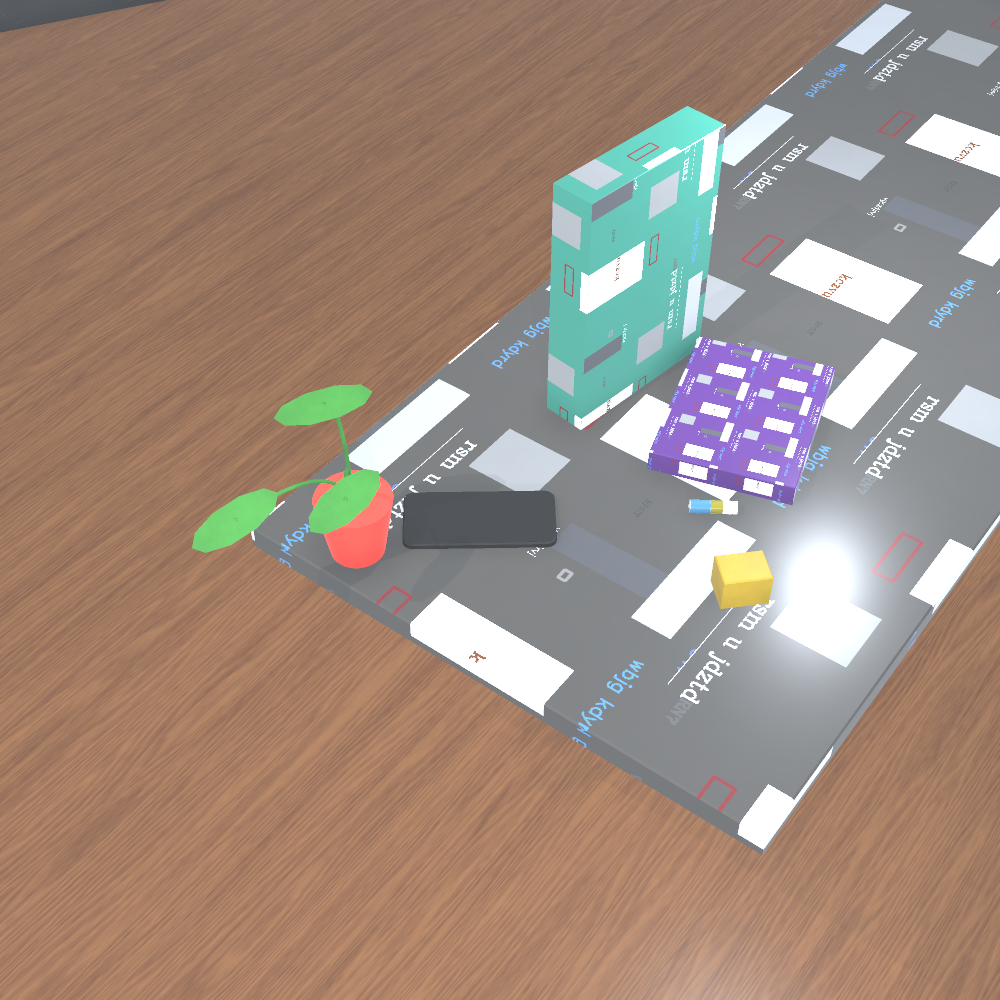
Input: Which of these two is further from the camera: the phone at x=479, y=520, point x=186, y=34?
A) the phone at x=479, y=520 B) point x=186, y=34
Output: B
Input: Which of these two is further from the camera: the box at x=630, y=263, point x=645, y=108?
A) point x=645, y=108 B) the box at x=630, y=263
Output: A
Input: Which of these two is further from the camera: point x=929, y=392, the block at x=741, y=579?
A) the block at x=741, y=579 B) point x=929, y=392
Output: B
